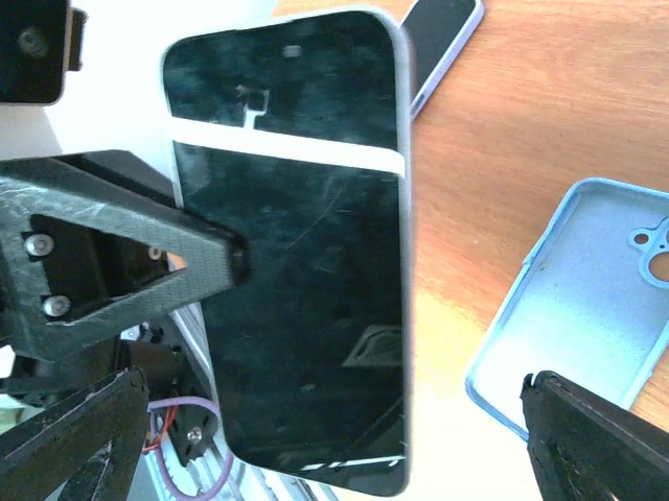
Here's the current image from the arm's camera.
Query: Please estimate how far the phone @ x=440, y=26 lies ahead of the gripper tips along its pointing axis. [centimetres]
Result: Close to 32.0 centimetres.
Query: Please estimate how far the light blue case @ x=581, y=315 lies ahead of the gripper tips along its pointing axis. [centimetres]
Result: Close to 11.4 centimetres.
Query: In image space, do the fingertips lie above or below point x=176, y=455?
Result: The fingertips appear above point x=176, y=455 in the photo.
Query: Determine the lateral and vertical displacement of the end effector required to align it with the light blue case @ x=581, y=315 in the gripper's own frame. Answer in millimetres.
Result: Go 135 millimetres to the right and 58 millimetres down.
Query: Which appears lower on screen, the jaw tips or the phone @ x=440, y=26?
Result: In the photo, the jaw tips appear lower than the phone @ x=440, y=26.
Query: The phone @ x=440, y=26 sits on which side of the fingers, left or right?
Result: Right!
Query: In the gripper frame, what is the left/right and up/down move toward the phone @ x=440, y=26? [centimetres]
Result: To center the phone @ x=440, y=26 on the tool axis, the gripper moves 8.8 centimetres to the right and 9.0 centimetres up.
